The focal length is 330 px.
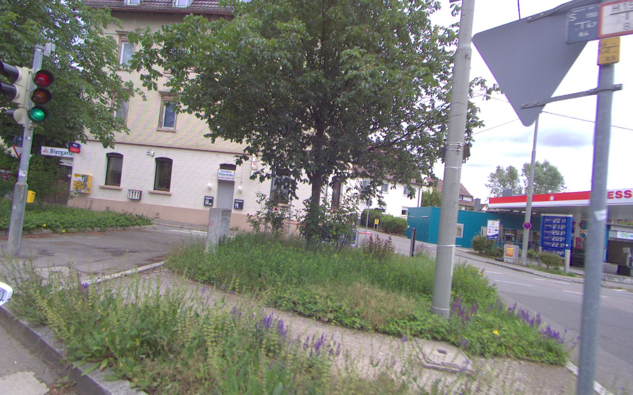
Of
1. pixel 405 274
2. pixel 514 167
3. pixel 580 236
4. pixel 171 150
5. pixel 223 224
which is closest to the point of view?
pixel 405 274

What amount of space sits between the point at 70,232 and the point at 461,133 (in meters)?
9.77

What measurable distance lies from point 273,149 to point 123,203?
1485 cm

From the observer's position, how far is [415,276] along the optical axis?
6416 millimetres

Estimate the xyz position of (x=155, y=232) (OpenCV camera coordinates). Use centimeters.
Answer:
(-585, 90, 1170)

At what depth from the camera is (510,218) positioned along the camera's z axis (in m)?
33.6

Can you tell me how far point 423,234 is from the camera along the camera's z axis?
3474 cm

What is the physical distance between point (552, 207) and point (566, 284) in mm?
16121

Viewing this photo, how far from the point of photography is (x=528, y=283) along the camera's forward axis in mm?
12355

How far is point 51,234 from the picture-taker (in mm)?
8159

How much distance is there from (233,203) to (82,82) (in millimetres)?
10336

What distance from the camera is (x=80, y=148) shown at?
1932 cm

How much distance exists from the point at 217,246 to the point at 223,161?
13.4 metres

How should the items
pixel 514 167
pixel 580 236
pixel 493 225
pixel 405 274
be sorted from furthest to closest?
1. pixel 514 167
2. pixel 580 236
3. pixel 493 225
4. pixel 405 274

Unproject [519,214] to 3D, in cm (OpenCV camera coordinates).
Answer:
(2088, 86, 3372)

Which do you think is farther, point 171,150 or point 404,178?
point 171,150

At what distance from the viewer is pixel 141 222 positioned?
39.5ft

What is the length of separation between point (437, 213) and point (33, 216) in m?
31.6

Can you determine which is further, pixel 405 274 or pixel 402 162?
pixel 402 162

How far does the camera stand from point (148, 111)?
18956 millimetres

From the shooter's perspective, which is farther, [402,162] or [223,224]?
[402,162]

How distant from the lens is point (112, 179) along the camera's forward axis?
2195 cm

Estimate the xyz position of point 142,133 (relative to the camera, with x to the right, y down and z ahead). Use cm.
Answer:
(-1018, -408, 1893)
